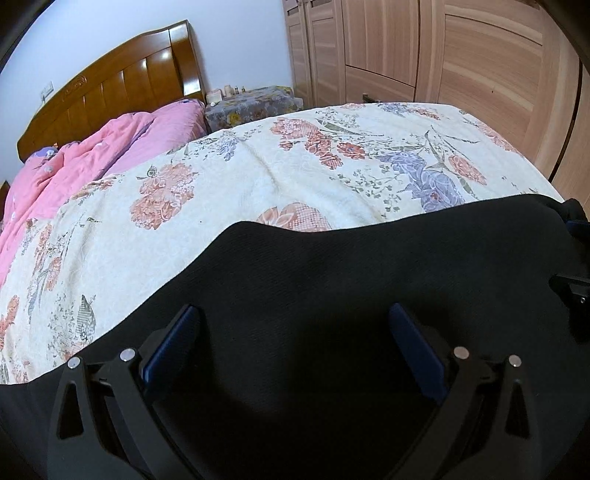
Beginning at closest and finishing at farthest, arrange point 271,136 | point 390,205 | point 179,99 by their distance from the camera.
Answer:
point 390,205 < point 271,136 < point 179,99

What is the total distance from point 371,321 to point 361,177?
0.129 m

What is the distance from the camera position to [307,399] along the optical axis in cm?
8.1

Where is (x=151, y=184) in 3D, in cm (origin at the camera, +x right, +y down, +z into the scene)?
(-16.7, -6.7, 22.0)

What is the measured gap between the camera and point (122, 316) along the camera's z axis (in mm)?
124

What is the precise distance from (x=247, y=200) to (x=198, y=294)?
0.095m

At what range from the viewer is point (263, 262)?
11.0 centimetres

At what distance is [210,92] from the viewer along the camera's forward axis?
1193 millimetres

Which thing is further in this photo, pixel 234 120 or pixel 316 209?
pixel 234 120

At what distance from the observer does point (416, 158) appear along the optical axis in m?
0.199

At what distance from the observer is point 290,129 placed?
25.1 cm

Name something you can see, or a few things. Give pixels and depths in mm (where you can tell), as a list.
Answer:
- wooden headboard [111, 92]
- wooden wardrobe [443, 55]
- floral bedspread [258, 177]: 196 mm
- black pants [332, 295]: 104 mm
- pink quilt [92, 148]
- cloth-covered nightstand [251, 105]: 1057 mm

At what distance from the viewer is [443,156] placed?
0.202m

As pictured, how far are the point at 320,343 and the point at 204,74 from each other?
5.427ft

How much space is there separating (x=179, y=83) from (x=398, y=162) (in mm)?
1414

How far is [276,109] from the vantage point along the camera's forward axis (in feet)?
3.592

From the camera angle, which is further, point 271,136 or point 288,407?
point 271,136

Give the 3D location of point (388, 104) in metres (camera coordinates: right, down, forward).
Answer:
(0.154, -0.226, 0.300)
